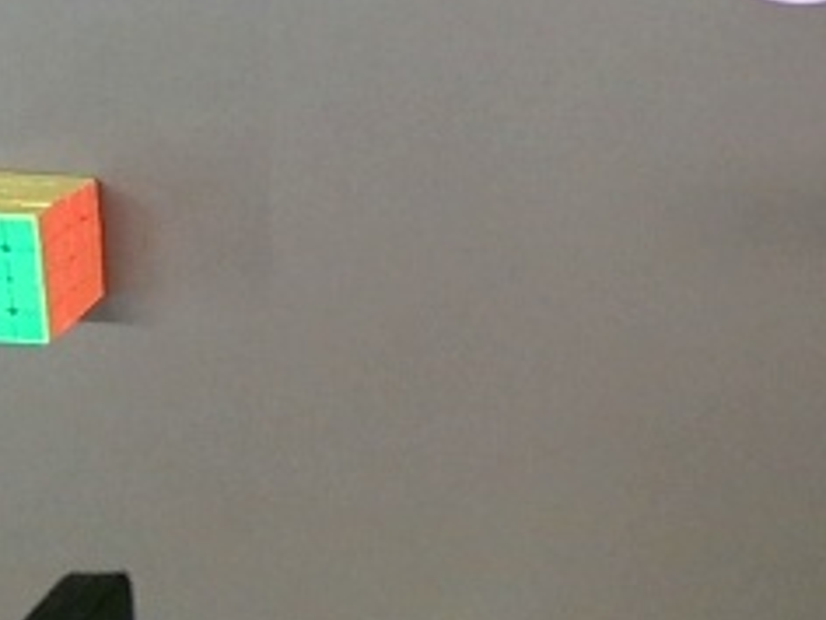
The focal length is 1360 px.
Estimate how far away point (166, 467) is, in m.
0.662
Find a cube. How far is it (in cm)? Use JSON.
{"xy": [5, 250], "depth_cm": 57.3}
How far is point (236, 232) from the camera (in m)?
0.627
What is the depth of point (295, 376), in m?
0.645
